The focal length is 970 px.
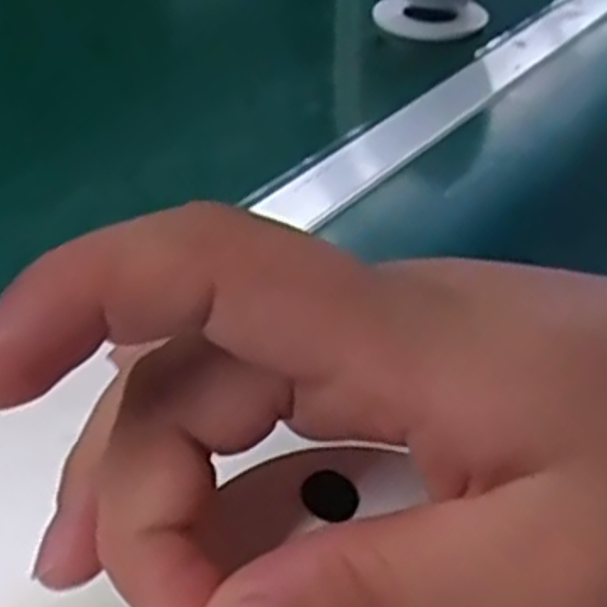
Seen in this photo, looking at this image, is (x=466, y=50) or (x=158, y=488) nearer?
(x=158, y=488)

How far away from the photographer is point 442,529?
0.14 metres

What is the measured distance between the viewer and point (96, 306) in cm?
12.6

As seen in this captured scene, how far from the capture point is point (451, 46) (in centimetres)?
77.8

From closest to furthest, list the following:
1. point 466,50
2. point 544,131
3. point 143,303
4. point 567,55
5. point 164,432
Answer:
point 143,303 → point 164,432 → point 544,131 → point 567,55 → point 466,50

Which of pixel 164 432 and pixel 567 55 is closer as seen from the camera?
pixel 164 432

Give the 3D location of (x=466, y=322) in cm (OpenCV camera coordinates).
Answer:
(2.3, 0.3, 13.6)

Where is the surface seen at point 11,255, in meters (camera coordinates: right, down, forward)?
(-0.719, -0.118, 2.444)

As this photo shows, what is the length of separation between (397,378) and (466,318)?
1.4 centimetres

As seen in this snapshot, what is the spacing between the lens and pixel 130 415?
15.1 cm

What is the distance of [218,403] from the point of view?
0.15 metres

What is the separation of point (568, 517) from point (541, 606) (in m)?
0.01

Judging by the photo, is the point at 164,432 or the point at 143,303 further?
the point at 164,432

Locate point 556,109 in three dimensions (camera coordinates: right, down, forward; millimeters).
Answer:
(164, -126, 619)

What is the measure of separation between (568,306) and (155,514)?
68mm

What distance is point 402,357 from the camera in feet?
0.43

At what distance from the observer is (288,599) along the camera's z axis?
14.0 cm

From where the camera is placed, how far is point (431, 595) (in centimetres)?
13.5

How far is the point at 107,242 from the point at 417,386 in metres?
0.04

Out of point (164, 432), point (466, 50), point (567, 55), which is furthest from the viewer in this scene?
point (466, 50)

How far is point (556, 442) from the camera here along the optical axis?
13.1 cm

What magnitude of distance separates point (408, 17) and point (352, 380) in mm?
656
